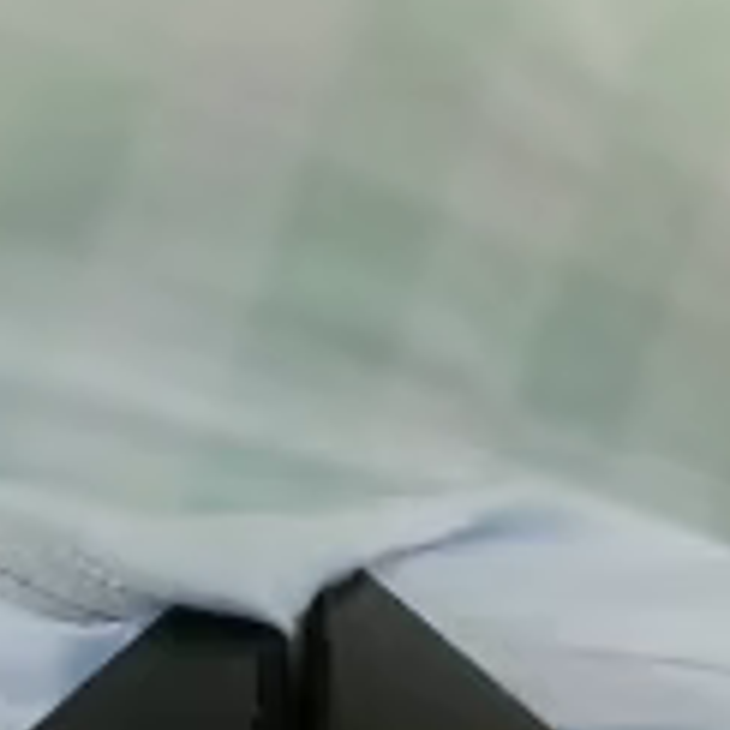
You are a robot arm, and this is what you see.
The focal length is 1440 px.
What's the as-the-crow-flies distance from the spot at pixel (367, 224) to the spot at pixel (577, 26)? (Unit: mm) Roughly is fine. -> Estimated: 72mm.
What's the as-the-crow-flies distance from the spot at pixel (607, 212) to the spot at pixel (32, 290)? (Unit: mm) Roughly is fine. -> Estimated: 147mm.
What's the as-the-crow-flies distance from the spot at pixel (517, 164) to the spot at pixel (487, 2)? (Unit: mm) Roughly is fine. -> Estimated: 39mm.
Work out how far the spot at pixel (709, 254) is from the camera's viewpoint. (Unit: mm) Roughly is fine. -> I'd say 382mm.
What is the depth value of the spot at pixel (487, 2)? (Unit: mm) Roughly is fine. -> Close to 337mm.
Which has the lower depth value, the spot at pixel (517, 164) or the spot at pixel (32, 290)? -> The spot at pixel (32, 290) is closer.
